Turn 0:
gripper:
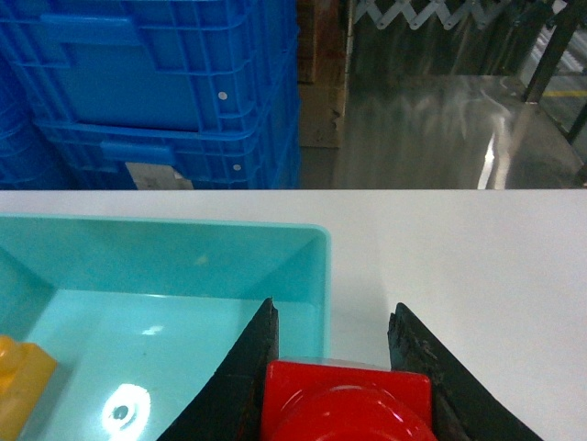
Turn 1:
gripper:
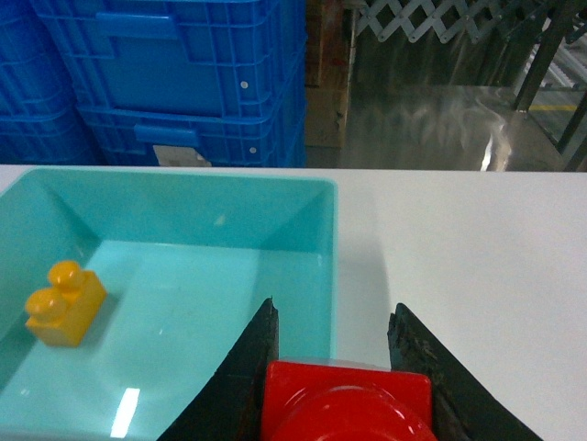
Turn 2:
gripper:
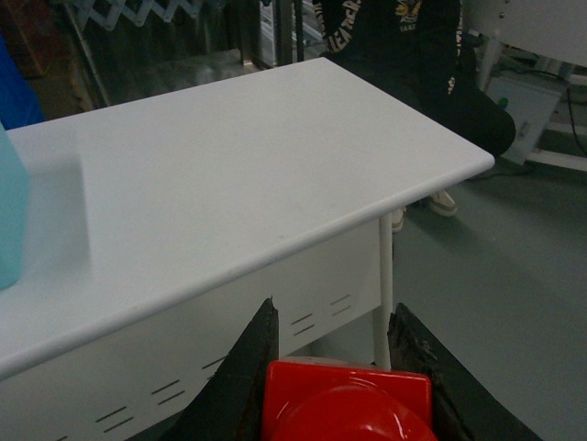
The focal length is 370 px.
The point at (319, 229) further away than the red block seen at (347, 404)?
Yes.
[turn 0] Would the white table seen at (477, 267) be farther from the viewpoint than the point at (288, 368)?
Yes.
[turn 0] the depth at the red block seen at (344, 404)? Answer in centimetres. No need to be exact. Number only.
6
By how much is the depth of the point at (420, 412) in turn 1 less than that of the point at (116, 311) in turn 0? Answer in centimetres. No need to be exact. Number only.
27
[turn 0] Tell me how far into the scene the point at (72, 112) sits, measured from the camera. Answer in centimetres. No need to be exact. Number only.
49
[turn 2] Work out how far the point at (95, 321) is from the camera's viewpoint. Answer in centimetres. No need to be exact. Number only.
36
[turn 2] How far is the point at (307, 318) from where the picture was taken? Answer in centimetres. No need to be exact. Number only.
76
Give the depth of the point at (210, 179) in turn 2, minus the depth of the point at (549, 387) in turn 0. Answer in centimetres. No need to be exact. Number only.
22
